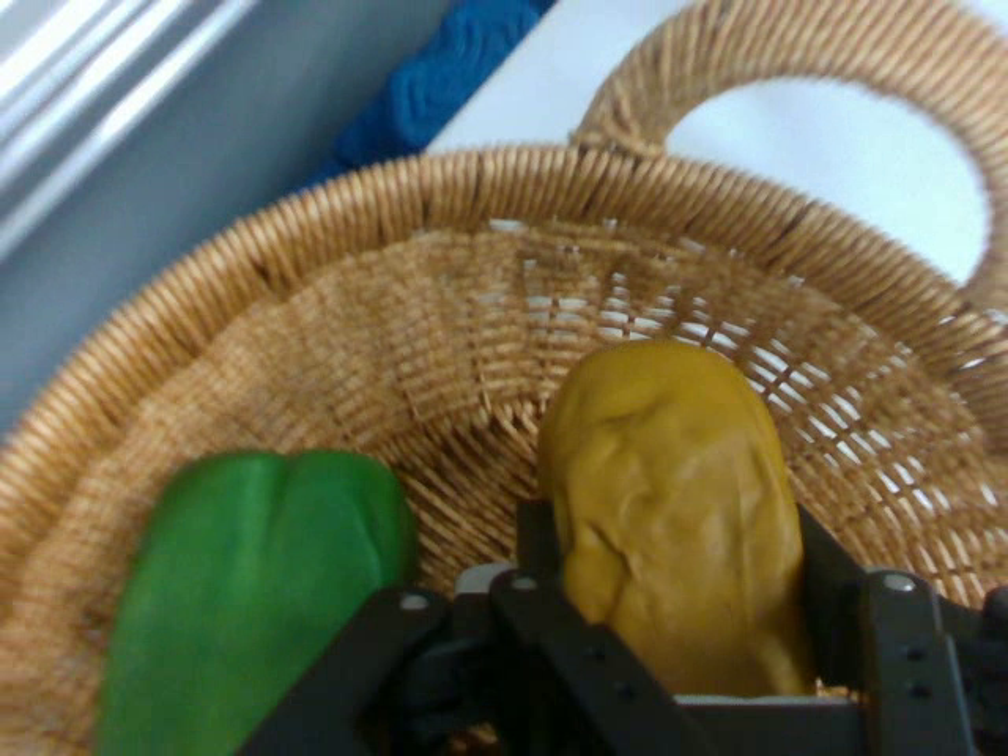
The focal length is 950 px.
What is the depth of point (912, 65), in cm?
18.2
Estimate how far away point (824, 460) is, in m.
0.263
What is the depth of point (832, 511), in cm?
26.5
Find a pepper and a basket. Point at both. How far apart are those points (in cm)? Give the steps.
Pepper: at (663, 473), depth: about 15.3 cm
Basket: at (400, 314), depth: about 25.3 cm
Offset in the image plane: about 6.2 cm
Depth offset = 25.3 - 15.3 = 10.0 cm
Total distance = sqrt(offset in the image plane^2 + depth offset^2) = sqrt(6.2^2 + 10.0^2) = 11.8 cm
